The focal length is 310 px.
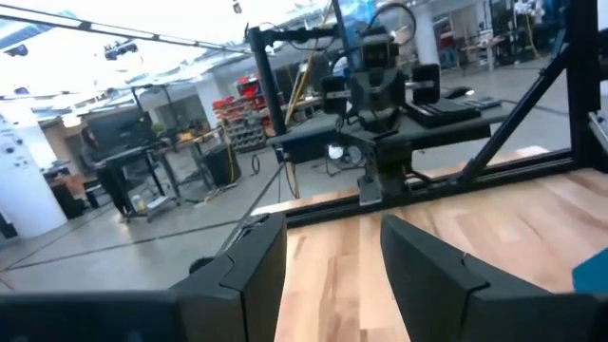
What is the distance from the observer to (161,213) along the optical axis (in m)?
4.50

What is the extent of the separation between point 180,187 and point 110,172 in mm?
1050

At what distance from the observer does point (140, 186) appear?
178.96 inches

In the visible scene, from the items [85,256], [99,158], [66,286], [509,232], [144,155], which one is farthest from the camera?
[144,155]

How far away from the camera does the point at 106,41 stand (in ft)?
15.51

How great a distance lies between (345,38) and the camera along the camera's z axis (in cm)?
102.6

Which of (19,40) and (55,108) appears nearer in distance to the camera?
(19,40)

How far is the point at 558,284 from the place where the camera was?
0.36m

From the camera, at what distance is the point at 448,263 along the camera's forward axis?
69 millimetres

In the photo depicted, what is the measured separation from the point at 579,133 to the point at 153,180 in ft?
16.28

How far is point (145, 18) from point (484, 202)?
5.13m

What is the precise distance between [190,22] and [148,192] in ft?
8.72

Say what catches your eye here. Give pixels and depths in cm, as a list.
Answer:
- bin (594,275): 28.7 cm

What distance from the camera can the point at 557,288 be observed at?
35.6cm

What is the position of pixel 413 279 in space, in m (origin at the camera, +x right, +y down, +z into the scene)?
(0.028, 0.028, 0.081)

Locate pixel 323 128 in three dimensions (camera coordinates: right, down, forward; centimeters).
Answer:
(6.1, -16.6, 113.1)

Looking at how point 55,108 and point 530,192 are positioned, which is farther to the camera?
point 55,108

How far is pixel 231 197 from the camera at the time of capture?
4.25m
